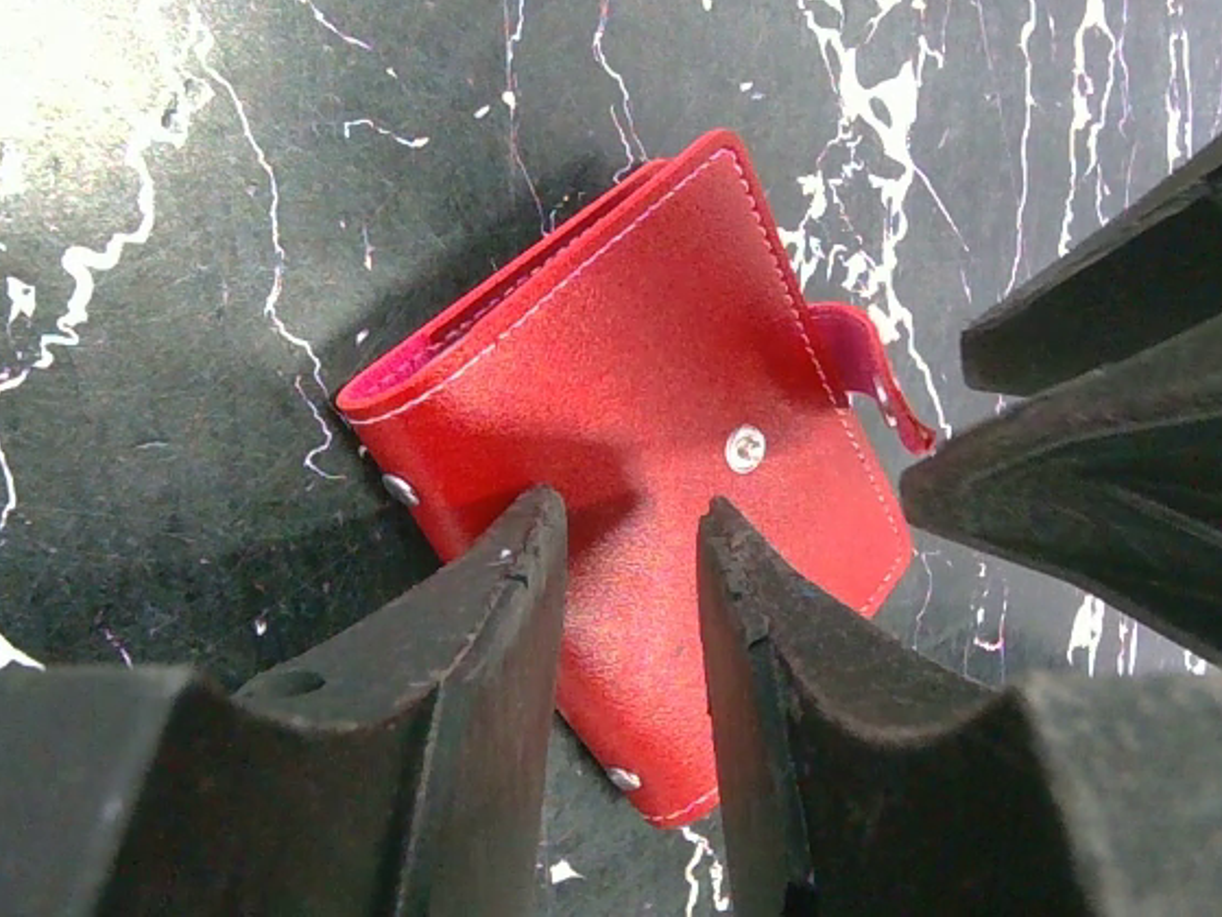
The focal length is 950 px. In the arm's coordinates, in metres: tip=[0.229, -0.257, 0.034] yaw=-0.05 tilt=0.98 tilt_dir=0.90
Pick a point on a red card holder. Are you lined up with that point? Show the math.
Red card holder: pixel (633, 376)
Where the gripper would land, going straight down: (596, 505)
Gap right in the image ~ 0.006 m
Gap up in the image ~ 0.021 m
Image right, in the arm's axes = (cos(yaw), sin(yaw)) = (cos(-0.05), sin(-0.05)) = (0.999, -0.050)
Image up, in the arm's axes = (-sin(yaw), cos(yaw)) = (0.050, 0.999)
Move = gap right * image right + gap up * image up = 0.006 * (0.999, -0.050) + 0.021 * (0.050, 0.999) = (0.007, 0.021) m
New position = tip + move = (0.229, -0.257) + (0.007, 0.021) = (0.236, -0.236) m
Distance to move = sqrt(0.007**2 + 0.021**2) = 0.022 m
Lined up (within 0.02 m)? 0.022 >= 0.02, so no
